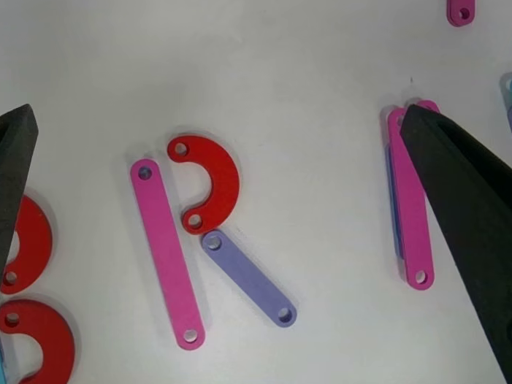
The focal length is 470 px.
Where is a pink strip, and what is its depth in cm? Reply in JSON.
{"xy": [147, 176], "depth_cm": 32.3}
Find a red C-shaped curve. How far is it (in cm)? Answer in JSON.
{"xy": [192, 149], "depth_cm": 32.9}
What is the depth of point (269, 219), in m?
0.336
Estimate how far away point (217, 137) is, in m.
0.335
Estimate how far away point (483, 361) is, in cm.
34.5
